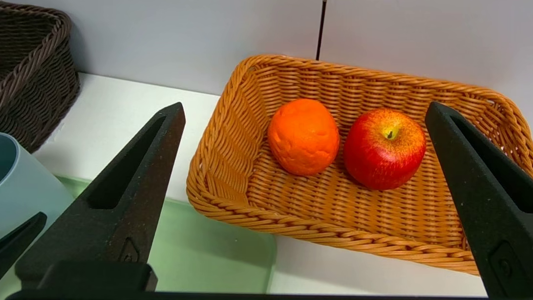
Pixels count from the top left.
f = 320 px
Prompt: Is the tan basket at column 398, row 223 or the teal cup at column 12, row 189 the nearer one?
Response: the teal cup

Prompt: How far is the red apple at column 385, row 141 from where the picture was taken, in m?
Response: around 0.294 m

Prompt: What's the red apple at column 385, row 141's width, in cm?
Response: around 7.1 cm

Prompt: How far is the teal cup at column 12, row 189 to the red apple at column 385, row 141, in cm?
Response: around 31.7 cm

